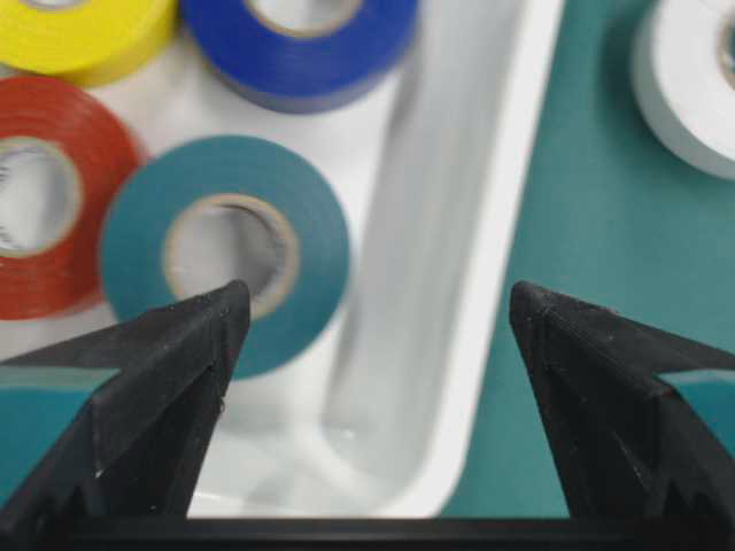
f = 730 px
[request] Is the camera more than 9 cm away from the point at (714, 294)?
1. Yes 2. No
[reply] 1.
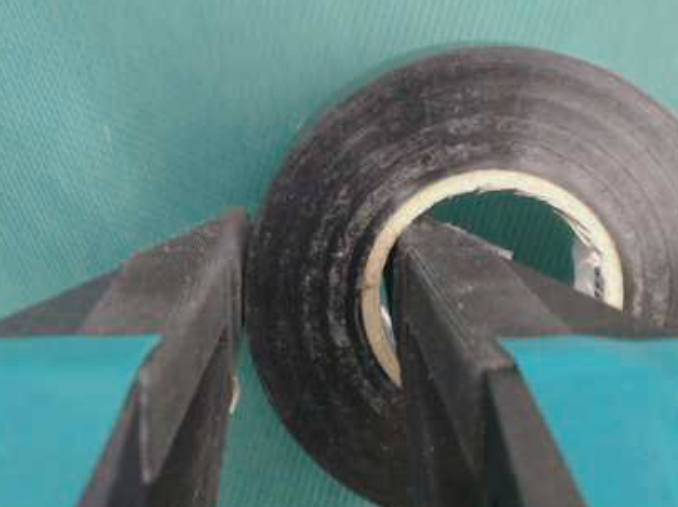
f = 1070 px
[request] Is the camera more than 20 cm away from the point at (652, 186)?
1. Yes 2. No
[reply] 2.
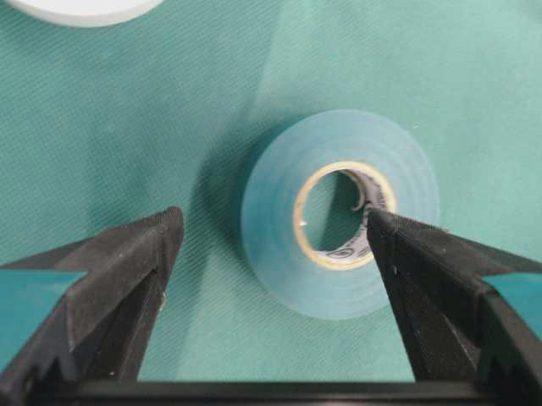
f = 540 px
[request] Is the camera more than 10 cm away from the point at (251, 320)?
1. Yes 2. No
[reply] 1.
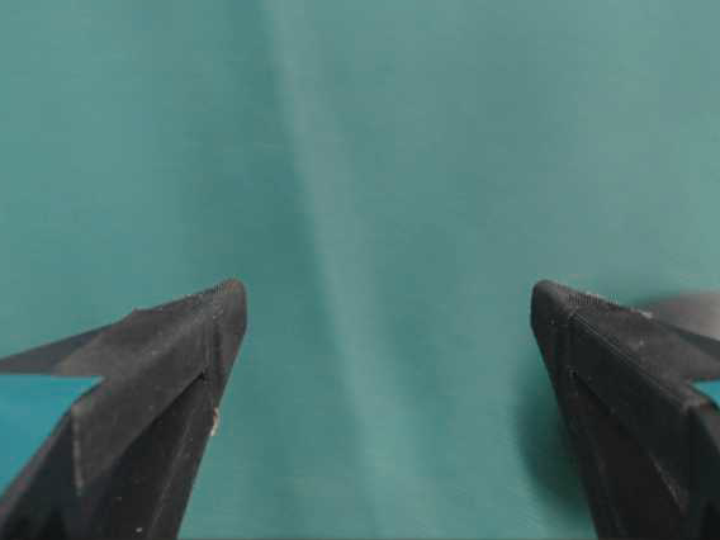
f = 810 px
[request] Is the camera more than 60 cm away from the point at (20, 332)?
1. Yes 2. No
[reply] 2.
